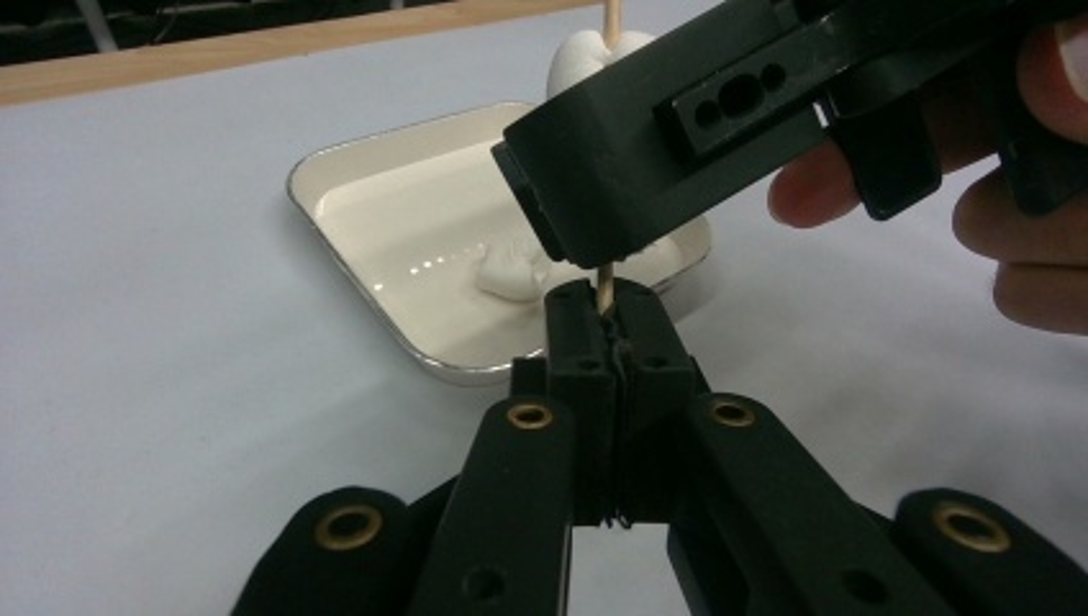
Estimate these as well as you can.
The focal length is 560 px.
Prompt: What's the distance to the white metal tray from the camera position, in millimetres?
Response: 262 mm

